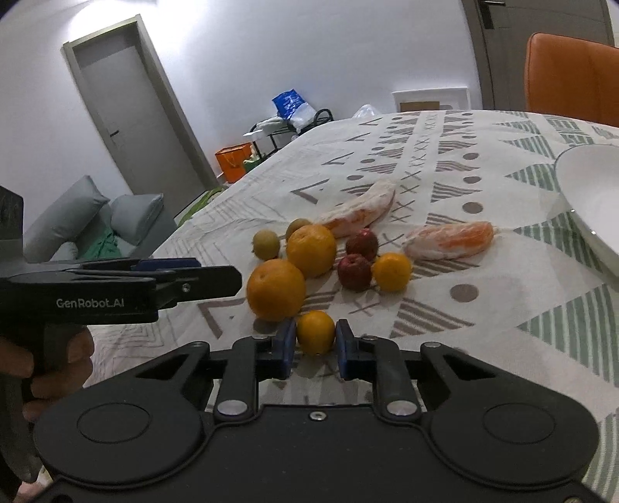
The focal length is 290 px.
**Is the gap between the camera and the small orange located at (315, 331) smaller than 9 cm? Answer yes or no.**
no

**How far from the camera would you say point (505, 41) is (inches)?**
36.3 in

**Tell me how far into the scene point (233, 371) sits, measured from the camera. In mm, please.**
72 mm

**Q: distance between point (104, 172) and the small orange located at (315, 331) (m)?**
2.487 m

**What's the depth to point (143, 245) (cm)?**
137.3 cm

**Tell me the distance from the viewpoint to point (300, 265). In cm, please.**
20.7 cm

